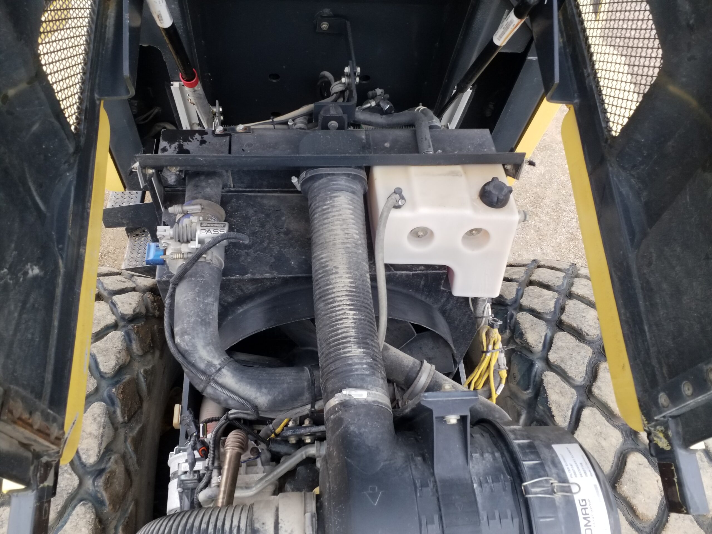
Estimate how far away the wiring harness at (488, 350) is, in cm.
138.0
